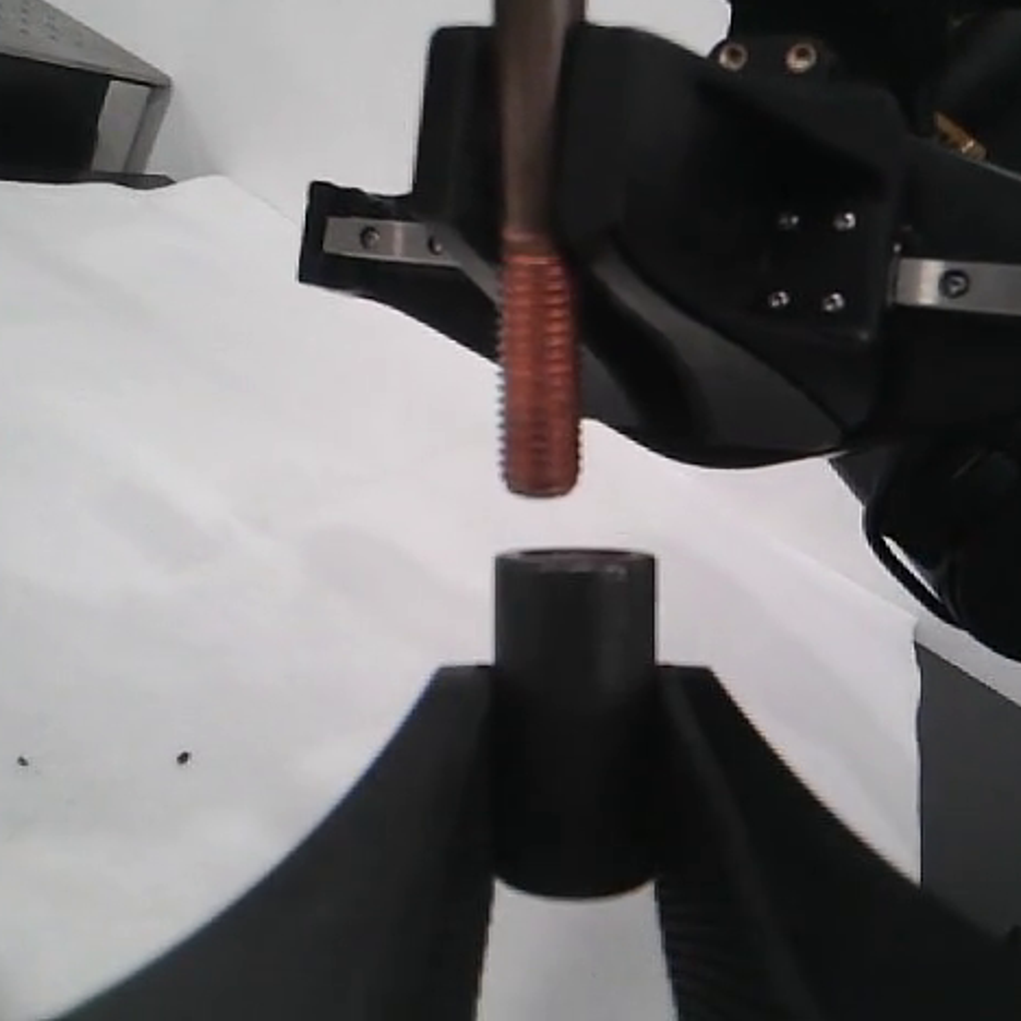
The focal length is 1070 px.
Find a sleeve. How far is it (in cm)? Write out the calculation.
Pixel: (572, 673)
Opposite edges: (574, 550), (574, 897)
Span in pixels = 897 - 550 = 347 px
Real span ~ 3.4 cm
Distance from the camera = focal length * real span / span in pixels = 1070 * 3.4 / 347 = 10.5 cm
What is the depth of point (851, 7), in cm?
17.4
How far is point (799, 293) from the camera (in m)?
0.146
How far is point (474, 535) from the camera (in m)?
0.512
